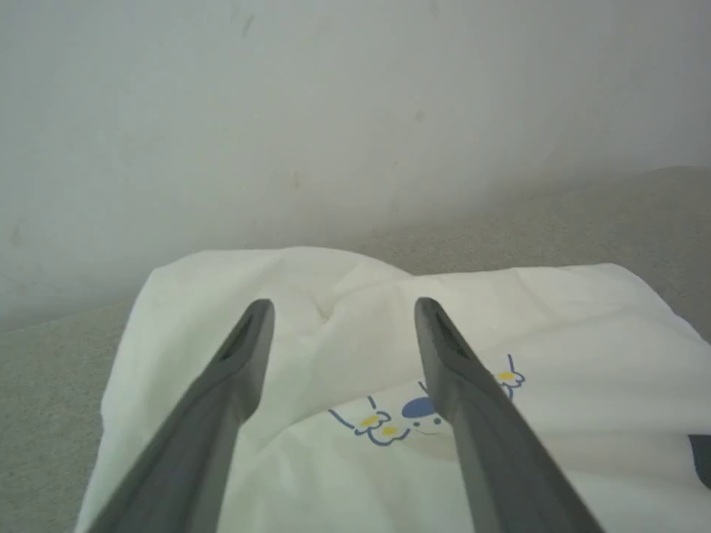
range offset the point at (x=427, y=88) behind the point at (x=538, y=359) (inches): 4.8
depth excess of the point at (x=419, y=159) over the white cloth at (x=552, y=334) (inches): 6.6
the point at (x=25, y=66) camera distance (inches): 8.3
